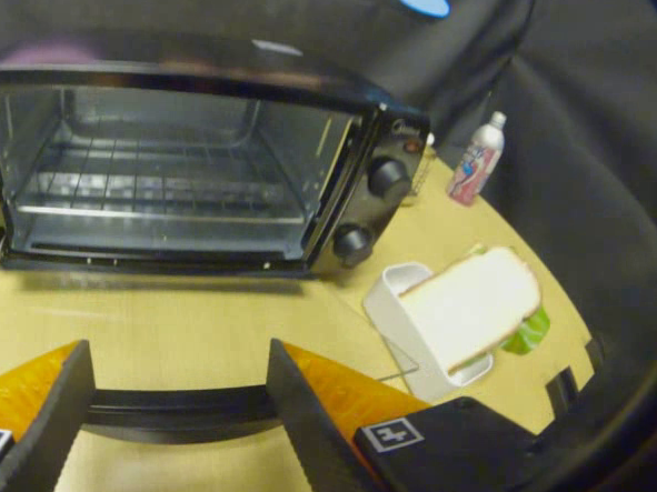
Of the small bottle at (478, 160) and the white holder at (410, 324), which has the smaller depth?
The white holder
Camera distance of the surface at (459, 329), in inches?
11.8 inches
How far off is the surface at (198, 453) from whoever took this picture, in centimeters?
18.3 centimeters
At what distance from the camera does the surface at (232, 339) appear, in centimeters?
25.3 centimeters
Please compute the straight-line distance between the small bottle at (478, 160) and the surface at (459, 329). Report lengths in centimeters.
44.6 centimeters
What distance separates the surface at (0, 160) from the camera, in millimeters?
142 millimeters
